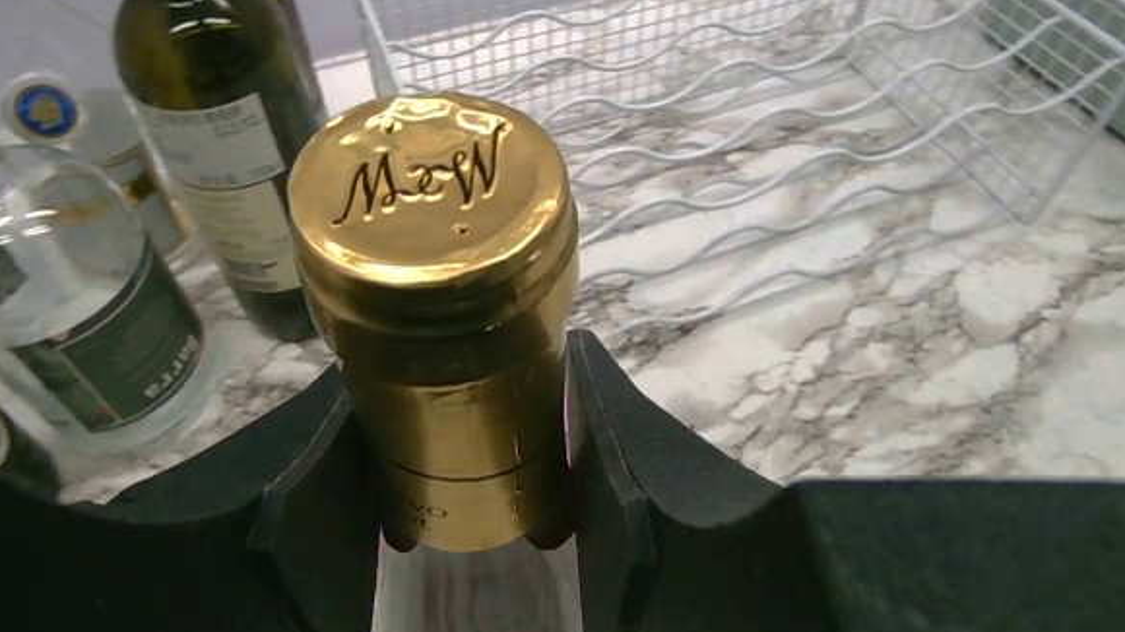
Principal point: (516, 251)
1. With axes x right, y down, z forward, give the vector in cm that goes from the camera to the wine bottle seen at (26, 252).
(-20.3, 0.0, 31.1)
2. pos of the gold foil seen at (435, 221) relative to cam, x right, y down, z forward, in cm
(-0.9, -0.3, 8.5)
